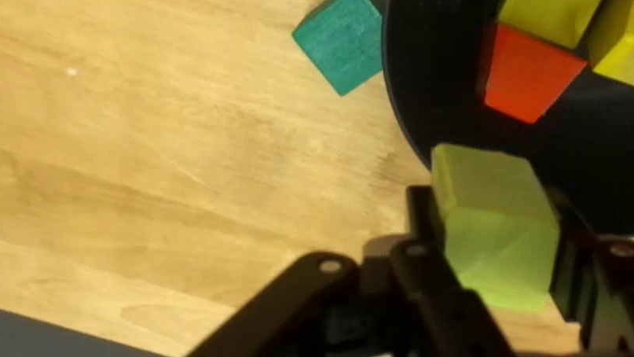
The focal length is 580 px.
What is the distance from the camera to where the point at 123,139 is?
1.148 ft

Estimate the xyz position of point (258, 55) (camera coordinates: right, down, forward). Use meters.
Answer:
(-0.029, -0.063, 0.302)

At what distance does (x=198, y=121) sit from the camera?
0.332m

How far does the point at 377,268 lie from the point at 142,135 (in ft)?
0.818

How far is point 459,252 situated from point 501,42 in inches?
4.55

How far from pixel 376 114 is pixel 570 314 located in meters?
0.186

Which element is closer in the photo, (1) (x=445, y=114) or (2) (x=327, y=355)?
(2) (x=327, y=355)

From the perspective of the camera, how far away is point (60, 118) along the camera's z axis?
352 millimetres

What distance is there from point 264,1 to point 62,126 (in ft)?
0.491

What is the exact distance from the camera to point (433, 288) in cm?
10.7

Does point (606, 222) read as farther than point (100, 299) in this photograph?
No

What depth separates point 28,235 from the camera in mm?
410

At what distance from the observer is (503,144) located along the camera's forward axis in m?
0.263

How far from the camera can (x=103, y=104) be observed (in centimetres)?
34.0

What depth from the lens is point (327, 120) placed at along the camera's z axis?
312mm

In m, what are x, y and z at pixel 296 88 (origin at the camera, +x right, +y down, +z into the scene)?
(-0.010, -0.047, 0.307)

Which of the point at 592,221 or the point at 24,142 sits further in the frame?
the point at 24,142
